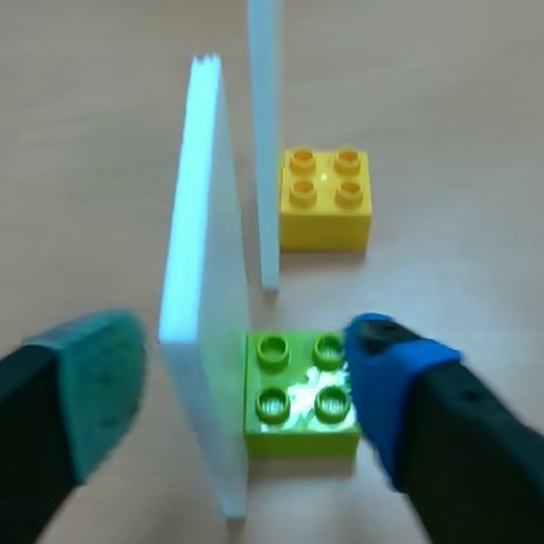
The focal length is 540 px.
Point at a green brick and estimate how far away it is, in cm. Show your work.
Location: (302, 394)
Opposite edges: (302, 331), (302, 457)
Size in the image = 457 - 331 = 126 px
Real size ≈ 3.9 cm
Distance = focal length * real size / size in the image = 540 * 3.9 / 126 = 16.7 cm
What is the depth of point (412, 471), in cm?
8.4
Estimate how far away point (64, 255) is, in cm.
20.7
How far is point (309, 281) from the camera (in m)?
0.198
